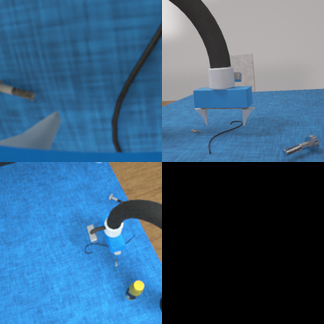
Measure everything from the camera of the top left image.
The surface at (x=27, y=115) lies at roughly 6 in from the camera.
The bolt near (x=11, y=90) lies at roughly 6 in from the camera.
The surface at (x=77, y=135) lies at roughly 6 in from the camera.
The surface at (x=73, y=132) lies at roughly 6 in from the camera.
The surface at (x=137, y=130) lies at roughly 6 in from the camera.
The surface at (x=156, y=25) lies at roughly 5 in from the camera.
